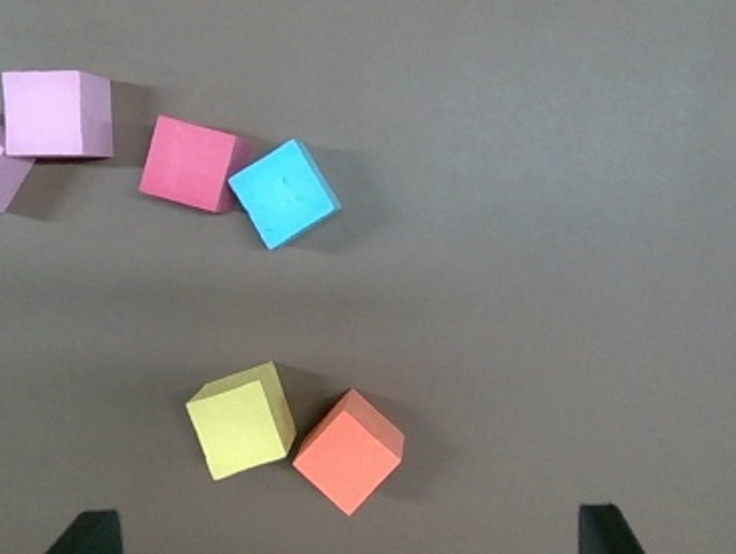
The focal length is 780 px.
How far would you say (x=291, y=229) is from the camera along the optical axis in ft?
1.899

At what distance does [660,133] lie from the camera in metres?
0.607

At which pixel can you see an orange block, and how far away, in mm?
[349,452], 590 mm

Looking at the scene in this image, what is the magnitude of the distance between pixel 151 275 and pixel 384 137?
223 mm

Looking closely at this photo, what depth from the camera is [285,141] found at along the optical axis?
631 millimetres

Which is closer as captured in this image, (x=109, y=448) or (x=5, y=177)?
(x=5, y=177)

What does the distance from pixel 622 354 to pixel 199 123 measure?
39.3 cm

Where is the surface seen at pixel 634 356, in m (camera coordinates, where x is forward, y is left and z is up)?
(0.627, -0.217, -0.064)

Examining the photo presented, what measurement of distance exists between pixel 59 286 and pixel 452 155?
0.343 metres

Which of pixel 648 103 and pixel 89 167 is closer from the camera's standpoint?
pixel 648 103

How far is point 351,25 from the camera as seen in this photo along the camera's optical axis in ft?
2.024

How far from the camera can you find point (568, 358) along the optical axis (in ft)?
2.072

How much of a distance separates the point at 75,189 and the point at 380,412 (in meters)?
0.311

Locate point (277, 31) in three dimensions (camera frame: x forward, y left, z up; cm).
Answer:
(62.2, 7.3, 19.9)

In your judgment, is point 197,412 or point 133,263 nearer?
point 197,412

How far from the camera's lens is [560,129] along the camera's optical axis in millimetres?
613

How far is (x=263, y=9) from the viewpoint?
2.037ft

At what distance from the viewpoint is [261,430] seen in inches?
23.29
